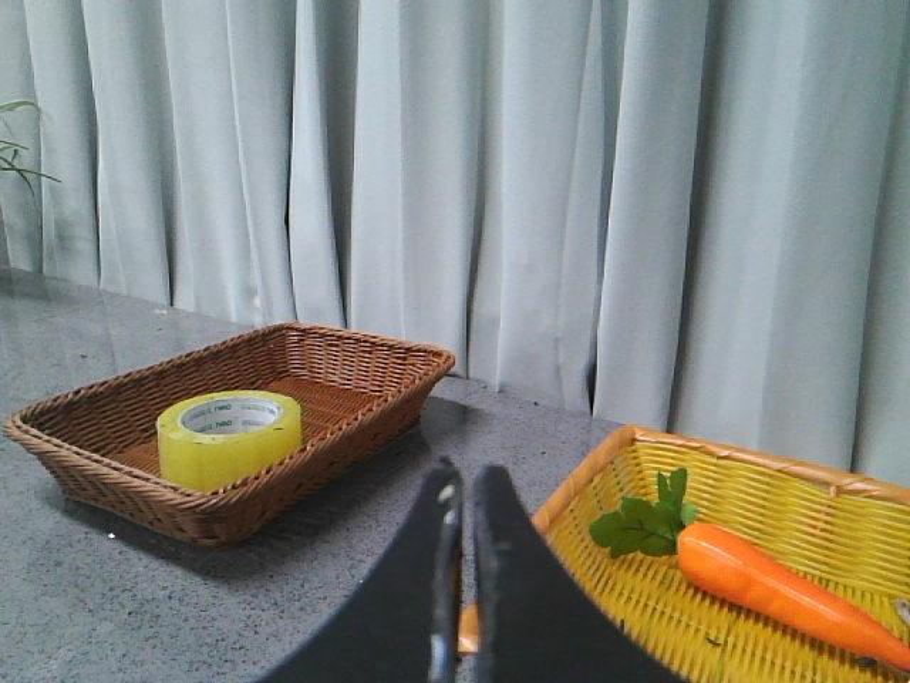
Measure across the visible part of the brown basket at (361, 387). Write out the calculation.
Real size ≈ 33.1 cm
Edge pixels: (66, 496), (448, 369)
Size in pixels = √((448 − 66)² + (496 − 369)²) = 403 px
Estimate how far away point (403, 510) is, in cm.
55.4
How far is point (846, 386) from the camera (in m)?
0.624
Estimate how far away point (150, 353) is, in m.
0.882
